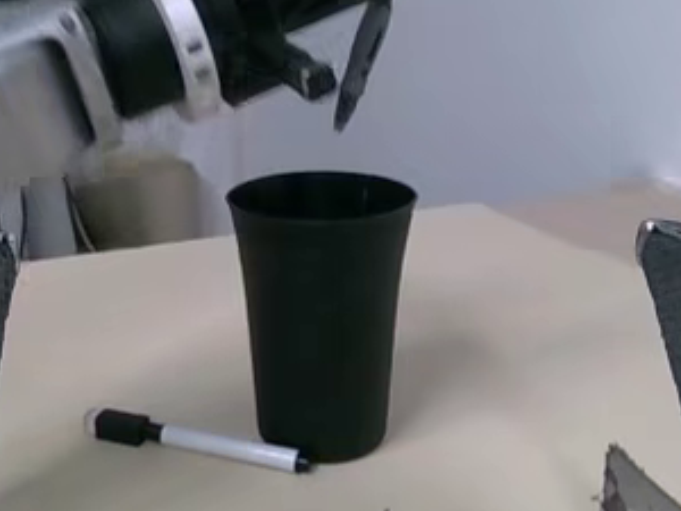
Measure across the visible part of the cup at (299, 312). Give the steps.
Real span ≈ 6.3 cm
Endpoints: (248, 306), (394, 325)
Span in the image = √((394 − 248)² + (325 − 306)²) = 147 px
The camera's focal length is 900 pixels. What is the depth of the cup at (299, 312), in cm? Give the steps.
Depth = focal length × real span / span in the image = 900 × 6.3 / 147 = 38.6 cm
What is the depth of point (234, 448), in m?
0.39
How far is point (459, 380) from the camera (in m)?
0.44
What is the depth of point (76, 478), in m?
0.39
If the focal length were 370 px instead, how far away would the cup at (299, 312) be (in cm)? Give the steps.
Depth = focal length × real span / span in the image = 370 × 6.3 / 147 = 15.9 cm
